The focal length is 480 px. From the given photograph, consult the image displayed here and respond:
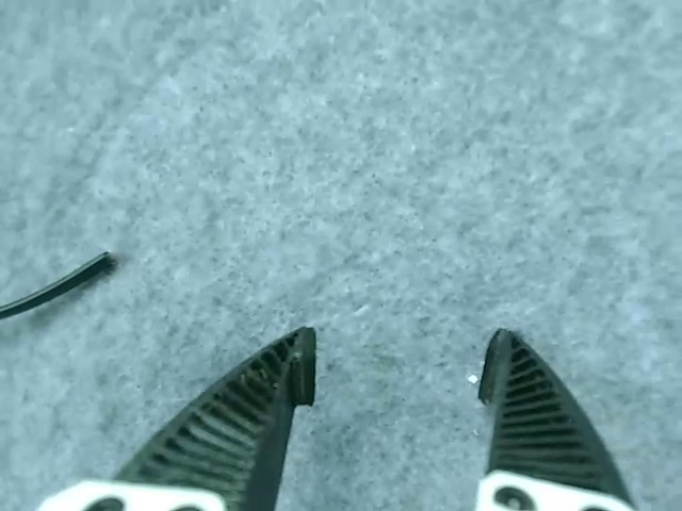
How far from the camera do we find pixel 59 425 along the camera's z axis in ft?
0.47

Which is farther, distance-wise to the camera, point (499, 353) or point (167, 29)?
point (167, 29)

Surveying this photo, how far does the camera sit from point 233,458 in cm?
8.3

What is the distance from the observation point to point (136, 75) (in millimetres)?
142

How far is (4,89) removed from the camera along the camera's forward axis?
150mm

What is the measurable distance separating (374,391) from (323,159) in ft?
0.21

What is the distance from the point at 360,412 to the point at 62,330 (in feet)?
0.30

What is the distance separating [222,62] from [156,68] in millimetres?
21

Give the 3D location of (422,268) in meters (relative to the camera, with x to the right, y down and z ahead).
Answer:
(0.018, 0.003, 0.125)

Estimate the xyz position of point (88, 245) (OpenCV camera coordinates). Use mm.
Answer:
(-79, -3, 144)

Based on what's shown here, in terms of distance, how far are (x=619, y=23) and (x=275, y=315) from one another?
11.4 centimetres

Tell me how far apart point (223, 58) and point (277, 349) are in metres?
0.08

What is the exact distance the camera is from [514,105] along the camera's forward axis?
0.397 ft

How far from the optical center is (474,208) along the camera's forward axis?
0.402 feet

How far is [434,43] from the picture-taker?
125 millimetres

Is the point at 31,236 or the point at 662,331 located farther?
the point at 31,236

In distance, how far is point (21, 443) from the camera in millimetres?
146

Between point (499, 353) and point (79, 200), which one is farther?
point (79, 200)

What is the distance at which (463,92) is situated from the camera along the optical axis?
124 mm

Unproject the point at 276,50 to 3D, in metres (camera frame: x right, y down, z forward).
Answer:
(-0.021, -0.057, 0.134)

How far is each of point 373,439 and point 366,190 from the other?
6.7cm
